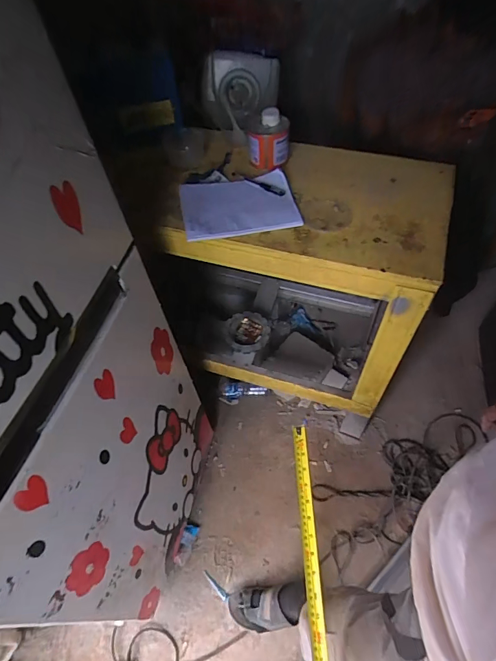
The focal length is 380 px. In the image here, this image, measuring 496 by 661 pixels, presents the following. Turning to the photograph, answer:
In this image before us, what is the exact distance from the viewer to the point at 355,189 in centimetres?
85.2

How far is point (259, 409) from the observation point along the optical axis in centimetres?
140.8

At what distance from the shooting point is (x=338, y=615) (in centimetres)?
61.8

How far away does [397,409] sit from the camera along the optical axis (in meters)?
1.357

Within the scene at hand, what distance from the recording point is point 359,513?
3.928 feet

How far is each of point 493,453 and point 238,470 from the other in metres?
1.046

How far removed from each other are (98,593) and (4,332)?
0.580m

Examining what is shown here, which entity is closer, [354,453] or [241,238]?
[241,238]

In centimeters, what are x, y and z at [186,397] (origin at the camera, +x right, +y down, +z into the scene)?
(-16.1, 17.7, 100.5)

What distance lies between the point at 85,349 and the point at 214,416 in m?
0.834

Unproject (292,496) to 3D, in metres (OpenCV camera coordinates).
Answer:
(0.147, 0.550, 1.263)

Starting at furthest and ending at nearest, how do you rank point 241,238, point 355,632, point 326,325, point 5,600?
1. point 326,325
2. point 241,238
3. point 355,632
4. point 5,600

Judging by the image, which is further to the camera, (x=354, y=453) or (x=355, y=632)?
(x=354, y=453)

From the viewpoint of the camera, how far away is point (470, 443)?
1331 millimetres

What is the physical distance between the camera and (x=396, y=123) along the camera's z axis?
3.372 feet

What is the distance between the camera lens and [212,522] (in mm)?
1211

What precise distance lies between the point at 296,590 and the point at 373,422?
0.577 metres

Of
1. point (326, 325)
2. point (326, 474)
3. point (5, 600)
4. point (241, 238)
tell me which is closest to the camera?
point (5, 600)

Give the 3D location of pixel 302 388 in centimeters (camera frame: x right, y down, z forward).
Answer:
(16.7, 17.9, 117.9)

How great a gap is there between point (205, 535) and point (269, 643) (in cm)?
32.6

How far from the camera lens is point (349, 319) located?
157.4cm

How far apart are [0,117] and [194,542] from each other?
3.917 feet
